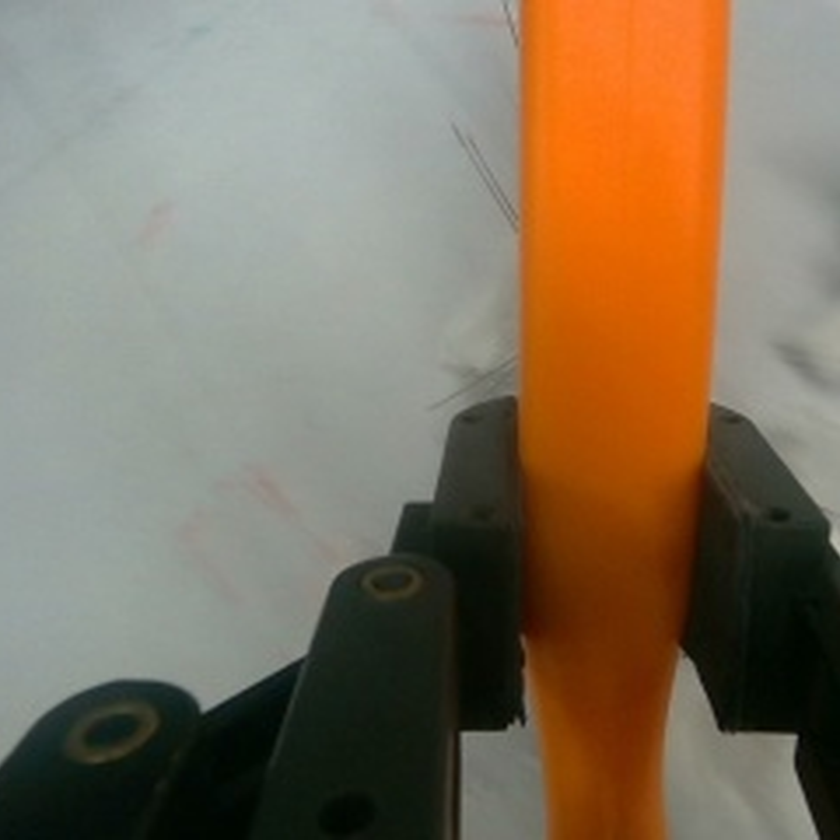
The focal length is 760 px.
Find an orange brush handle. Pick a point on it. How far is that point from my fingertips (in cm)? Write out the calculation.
Where the fingertips would meet: pixel (587, 463), depth ≈ 11.2 cm
Orange brush handle: pixel (624, 57), depth ≈ 7.6 cm
Ahead = object depth - fingertip depth = 7.6 - 11.2 = -3.6 cm
Right of the fingertips ≈ 0.1 cm
Down from the fingertips ≈ -4.3 cm
Total distance = √(ahead² + right² + down²) = √((-3.6)² + 0.1² + (-4.3)²) = 5.6 cm
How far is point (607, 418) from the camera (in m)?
0.084
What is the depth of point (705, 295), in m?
0.083
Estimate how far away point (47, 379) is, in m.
0.190
